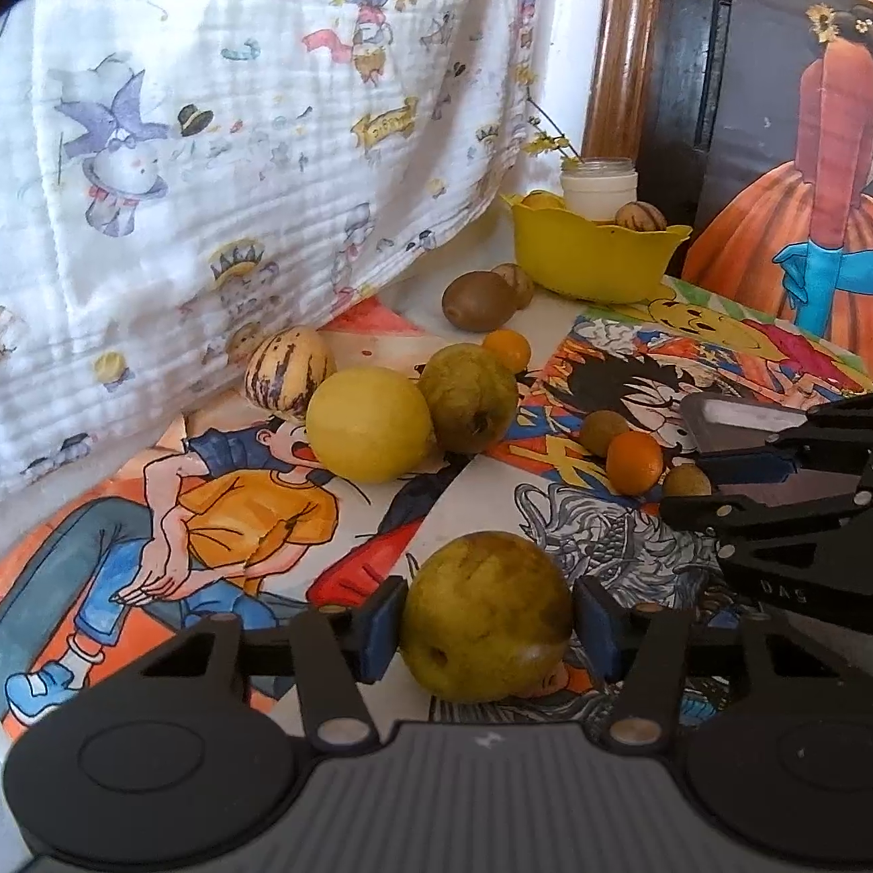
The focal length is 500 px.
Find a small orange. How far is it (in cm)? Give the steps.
Position in the image: (636, 458)
Endpoints: (630, 496), (639, 432)
Span in the image = sqrt((639 - 630)^2 + (496 - 432)^2) = 65 px
True span: about 3.2 cm
Distance from the camera = focal length * true span / span in the image = 500 * 3.2 / 65 = 24.6 cm
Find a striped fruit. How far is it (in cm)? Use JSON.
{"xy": [293, 362], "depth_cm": 23.4}
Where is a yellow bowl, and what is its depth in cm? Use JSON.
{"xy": [580, 258], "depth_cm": 45.7}
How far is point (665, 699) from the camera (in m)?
0.067
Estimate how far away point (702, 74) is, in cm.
58.2
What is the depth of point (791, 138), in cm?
58.8
